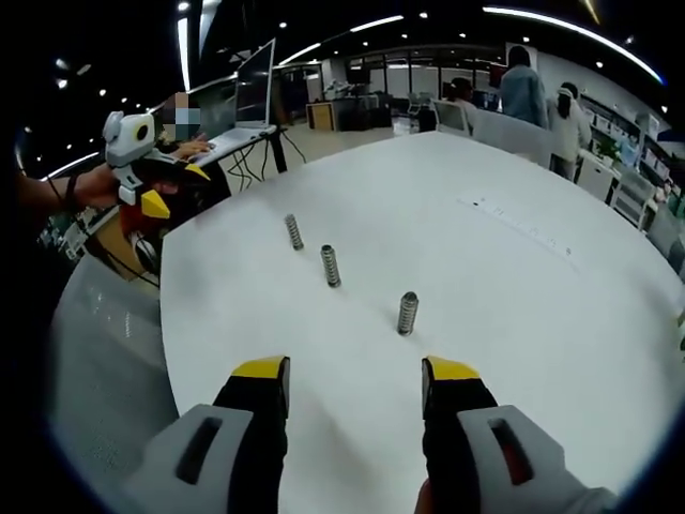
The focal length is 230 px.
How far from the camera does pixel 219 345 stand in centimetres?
22.7

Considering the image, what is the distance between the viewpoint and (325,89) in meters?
4.304

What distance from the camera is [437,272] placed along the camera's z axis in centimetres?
28.2

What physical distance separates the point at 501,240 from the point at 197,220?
66.4cm

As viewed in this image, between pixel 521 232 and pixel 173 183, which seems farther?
pixel 521 232

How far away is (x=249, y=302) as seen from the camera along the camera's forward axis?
273 mm

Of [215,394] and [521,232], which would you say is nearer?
[215,394]

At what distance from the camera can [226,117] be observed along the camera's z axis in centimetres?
424.1

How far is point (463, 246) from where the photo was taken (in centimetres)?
31.3

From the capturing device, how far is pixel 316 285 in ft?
0.938

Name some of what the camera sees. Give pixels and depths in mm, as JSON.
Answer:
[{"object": "pins", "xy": [293, 230], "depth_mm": 314}]

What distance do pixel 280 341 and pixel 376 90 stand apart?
6.047 m

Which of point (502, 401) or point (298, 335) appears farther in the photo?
point (298, 335)

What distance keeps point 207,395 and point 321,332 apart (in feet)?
0.508

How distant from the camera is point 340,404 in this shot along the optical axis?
177mm

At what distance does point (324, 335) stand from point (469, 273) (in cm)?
20.0

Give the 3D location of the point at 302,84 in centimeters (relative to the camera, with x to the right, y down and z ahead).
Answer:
(-127.8, -463.4, 446.1)

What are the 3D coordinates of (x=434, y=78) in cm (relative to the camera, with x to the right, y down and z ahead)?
(198.4, -440.7, 384.6)
